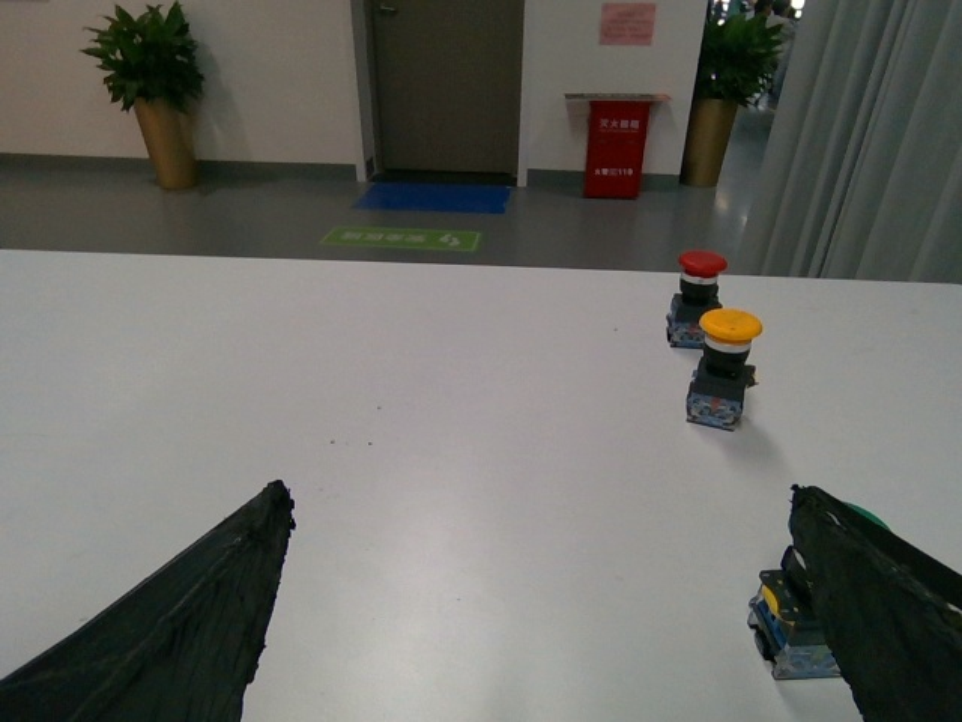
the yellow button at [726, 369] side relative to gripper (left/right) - right
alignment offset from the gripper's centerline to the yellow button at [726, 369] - right by 146 mm / down by 120 mm
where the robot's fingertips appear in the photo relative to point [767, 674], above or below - above
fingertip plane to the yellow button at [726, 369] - 252 mm
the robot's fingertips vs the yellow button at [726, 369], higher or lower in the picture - lower
